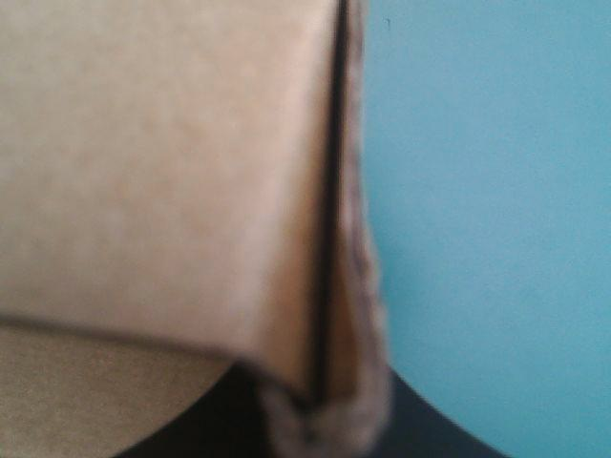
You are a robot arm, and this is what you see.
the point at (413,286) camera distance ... 292 mm
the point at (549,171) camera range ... 287 mm
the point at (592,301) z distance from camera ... 279 mm
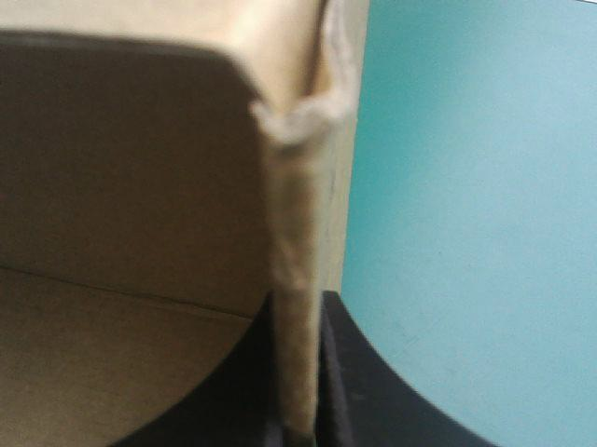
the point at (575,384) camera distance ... 201 mm
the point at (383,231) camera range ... 259 mm
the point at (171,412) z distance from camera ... 68 mm
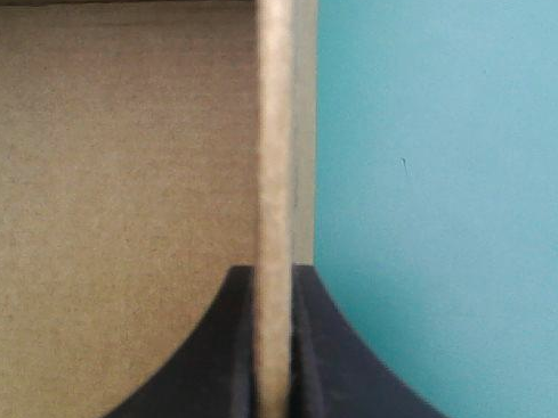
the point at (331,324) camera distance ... 95 mm
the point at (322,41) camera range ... 452 mm
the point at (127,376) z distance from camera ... 190 mm
